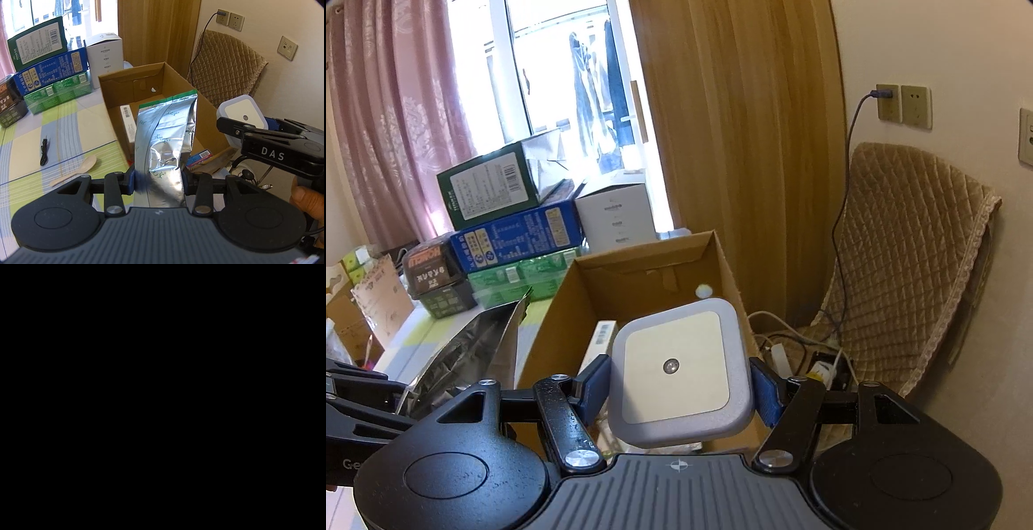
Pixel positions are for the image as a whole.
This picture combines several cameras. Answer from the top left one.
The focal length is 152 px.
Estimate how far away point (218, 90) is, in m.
0.744
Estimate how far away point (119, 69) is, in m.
0.527
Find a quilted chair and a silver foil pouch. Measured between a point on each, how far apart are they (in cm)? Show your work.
Quilted chair: at (227, 66), depth ≈ 65.3 cm
Silver foil pouch: at (166, 138), depth ≈ 12.1 cm
Offset in the image plane ≈ 46.1 cm
Depth offset = 65.3 - 12.1 = 53.2 cm
Distance = √(offset in the image plane² + depth offset²) = √(46.1² + 53.2²) = 70.4 cm
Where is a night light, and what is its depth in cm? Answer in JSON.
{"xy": [241, 116], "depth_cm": 17.5}
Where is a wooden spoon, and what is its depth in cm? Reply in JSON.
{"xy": [88, 164], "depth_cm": 33.7}
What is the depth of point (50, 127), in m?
0.401
